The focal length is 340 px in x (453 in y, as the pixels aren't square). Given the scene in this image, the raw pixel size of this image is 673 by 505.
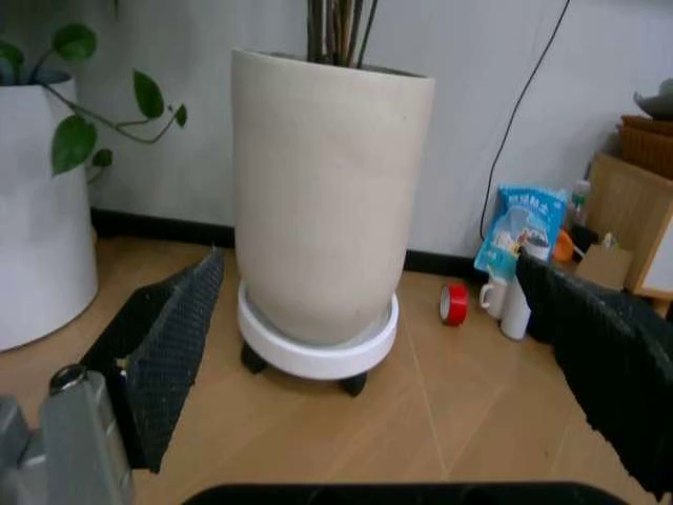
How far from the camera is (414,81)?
560 mm

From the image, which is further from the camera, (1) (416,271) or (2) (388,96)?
(1) (416,271)

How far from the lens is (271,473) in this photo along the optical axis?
60.5cm

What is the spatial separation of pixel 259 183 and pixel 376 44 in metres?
0.61

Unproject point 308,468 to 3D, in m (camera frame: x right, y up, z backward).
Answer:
(-0.048, -0.292, -0.619)

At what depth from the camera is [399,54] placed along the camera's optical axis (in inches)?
40.11

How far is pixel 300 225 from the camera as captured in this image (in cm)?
59.5

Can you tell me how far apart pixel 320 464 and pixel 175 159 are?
86.0cm

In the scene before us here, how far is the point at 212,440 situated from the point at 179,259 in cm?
58.7

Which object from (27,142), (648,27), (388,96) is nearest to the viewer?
(388,96)

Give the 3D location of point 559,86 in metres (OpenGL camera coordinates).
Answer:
(0.696, 0.389, -1.046)

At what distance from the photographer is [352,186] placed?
22.50 inches

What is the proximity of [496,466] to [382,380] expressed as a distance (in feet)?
0.88

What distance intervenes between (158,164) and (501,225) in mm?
1111

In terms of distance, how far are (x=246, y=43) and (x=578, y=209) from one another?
42.96 inches

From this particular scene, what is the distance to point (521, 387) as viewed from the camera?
2.792 ft

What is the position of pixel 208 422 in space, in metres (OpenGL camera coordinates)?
(-0.246, -0.244, -0.661)

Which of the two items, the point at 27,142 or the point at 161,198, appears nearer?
the point at 27,142

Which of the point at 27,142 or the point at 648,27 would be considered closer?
the point at 27,142

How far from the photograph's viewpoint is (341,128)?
1.758 ft

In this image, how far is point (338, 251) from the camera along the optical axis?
0.61 m

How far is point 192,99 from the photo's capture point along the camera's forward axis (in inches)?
41.16

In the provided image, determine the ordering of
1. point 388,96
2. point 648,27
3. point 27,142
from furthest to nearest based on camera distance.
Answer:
point 648,27 > point 27,142 > point 388,96
